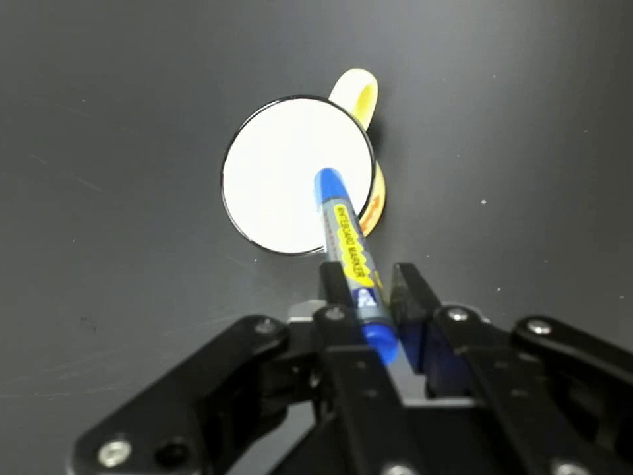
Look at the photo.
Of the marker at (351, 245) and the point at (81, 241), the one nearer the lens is the marker at (351, 245).
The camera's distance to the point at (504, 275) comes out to 332 millimeters.
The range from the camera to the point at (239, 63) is 391 millimeters.
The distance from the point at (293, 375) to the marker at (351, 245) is 84 millimeters.
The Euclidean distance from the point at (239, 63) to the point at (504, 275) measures 258 millimeters.
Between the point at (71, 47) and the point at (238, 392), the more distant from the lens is the point at (71, 47).
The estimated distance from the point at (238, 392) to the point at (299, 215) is 183 millimeters.
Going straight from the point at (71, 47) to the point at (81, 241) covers 181 millimeters.
